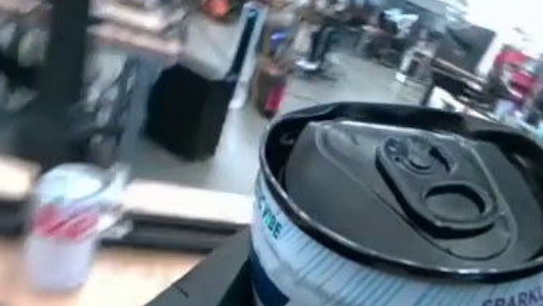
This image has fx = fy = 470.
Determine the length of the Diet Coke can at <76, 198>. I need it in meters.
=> 0.136
